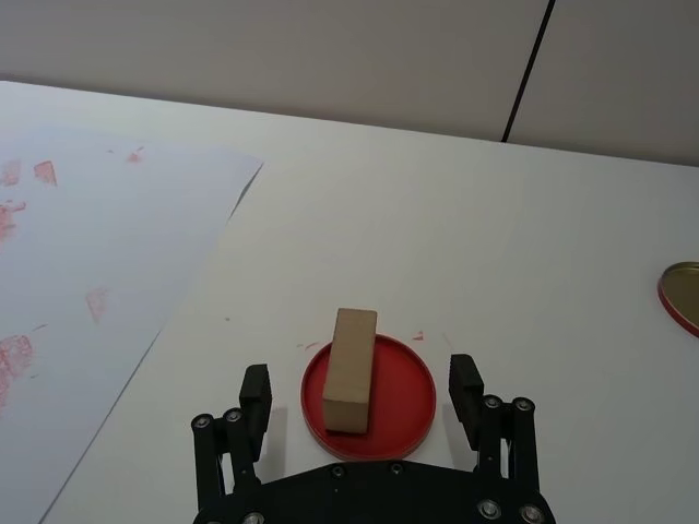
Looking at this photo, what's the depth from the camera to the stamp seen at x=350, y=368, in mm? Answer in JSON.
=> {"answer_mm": 186}
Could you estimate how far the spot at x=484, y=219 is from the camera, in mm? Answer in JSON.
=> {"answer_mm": 305}
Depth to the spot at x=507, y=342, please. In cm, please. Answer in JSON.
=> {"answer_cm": 24}
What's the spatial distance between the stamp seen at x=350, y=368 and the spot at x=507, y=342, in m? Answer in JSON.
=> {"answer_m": 0.10}
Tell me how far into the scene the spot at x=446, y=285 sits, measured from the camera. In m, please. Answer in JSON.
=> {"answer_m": 0.26}
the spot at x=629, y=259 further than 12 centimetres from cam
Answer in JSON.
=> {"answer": true}
